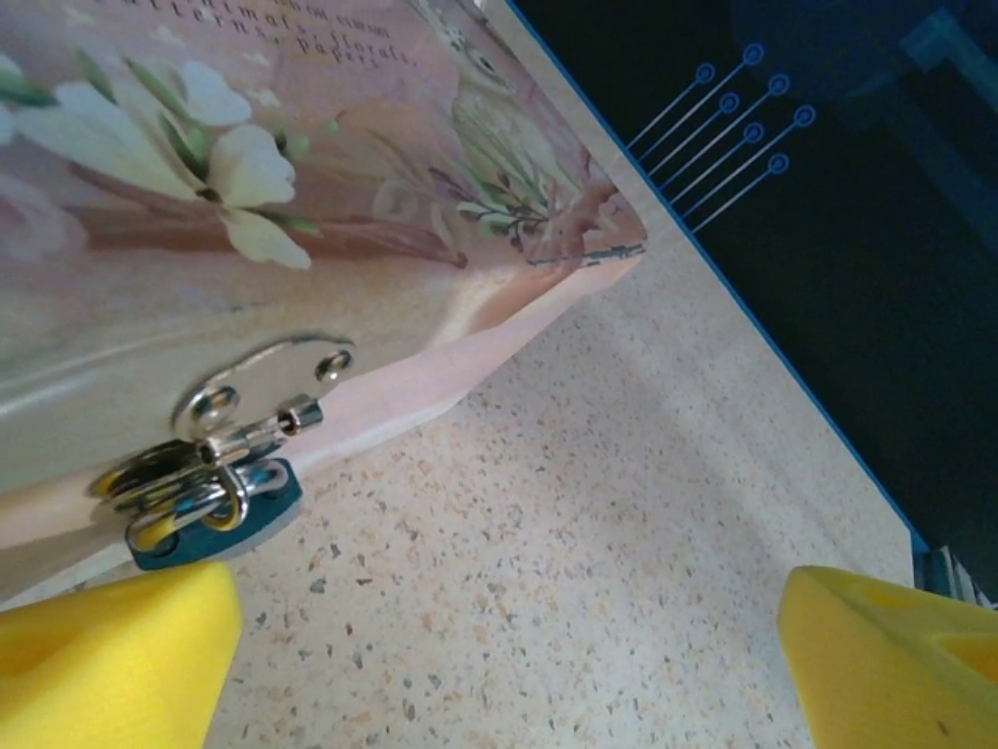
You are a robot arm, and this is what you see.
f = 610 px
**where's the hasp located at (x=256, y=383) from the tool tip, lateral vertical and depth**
left 3.0 centimeters; up 3.9 centimeters; back 0.5 centimeters

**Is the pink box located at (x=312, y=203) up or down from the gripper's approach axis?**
up

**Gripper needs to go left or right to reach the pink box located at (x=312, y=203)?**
left

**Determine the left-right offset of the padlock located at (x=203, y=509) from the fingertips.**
left 4.0 centimeters

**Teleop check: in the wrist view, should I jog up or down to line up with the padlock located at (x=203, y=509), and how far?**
up 2.0 centimeters

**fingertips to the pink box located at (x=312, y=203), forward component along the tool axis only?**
~1.2 centimeters

